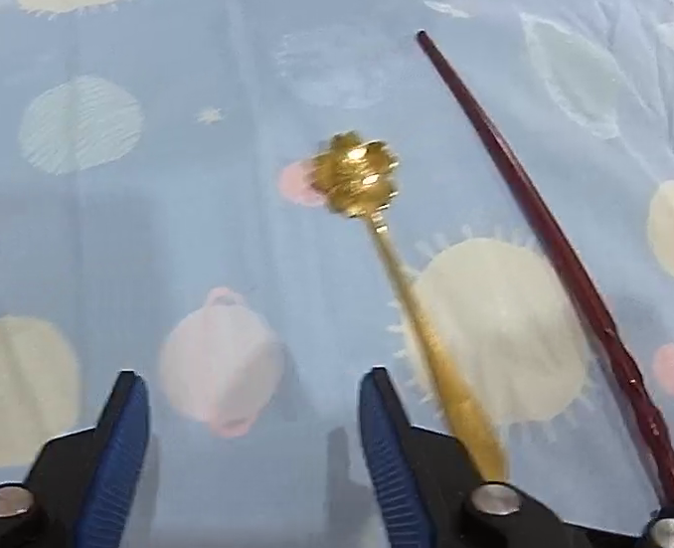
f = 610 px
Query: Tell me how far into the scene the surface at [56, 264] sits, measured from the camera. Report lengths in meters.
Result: about 0.18 m
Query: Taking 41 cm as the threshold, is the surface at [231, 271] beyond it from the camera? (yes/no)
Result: no
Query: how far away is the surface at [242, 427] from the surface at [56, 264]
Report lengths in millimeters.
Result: about 78 mm
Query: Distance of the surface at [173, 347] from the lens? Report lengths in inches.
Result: about 7 in
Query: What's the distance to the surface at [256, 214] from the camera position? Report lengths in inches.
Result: about 8 in
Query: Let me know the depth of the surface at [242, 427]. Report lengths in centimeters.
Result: about 16 cm
